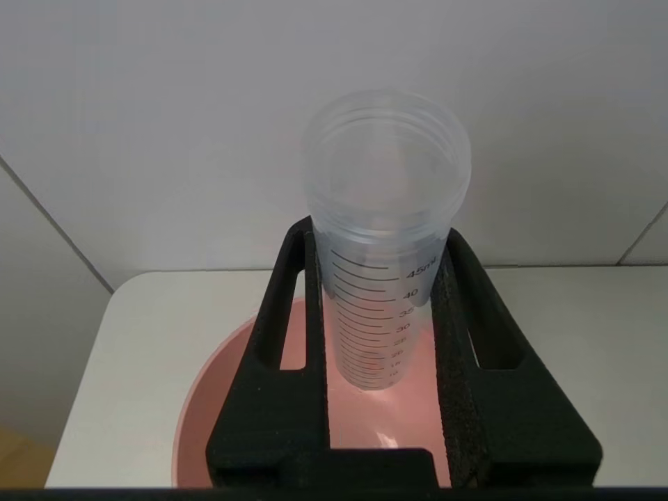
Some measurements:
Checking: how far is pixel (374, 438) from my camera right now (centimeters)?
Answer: 26.1
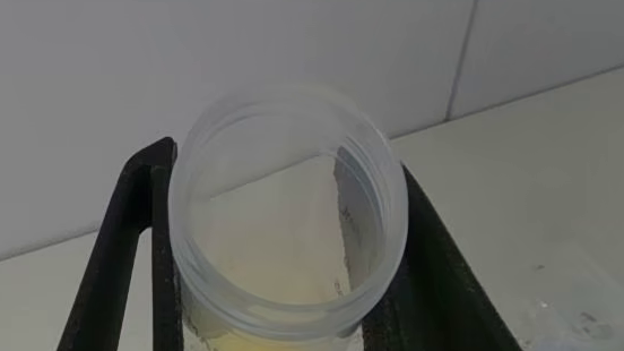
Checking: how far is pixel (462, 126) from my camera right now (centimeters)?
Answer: 60.1
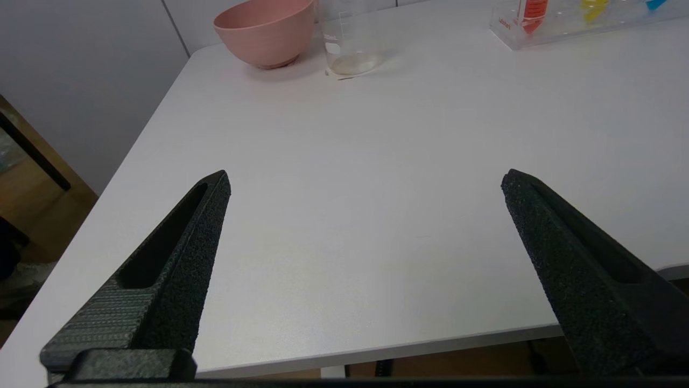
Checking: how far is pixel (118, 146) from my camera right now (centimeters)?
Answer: 81.9
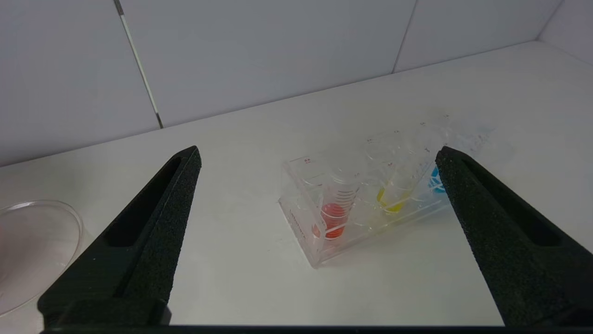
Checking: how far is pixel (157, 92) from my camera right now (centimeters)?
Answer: 37.2
